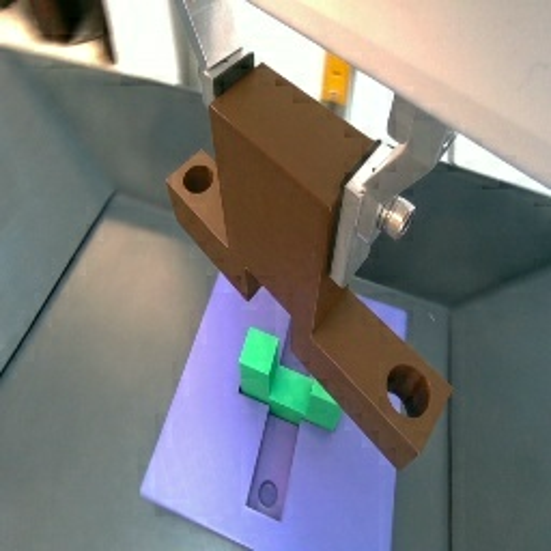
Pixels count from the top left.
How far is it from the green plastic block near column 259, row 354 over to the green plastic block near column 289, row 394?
Approximately 0.056 meters
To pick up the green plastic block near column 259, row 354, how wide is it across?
Approximately 0.034 meters
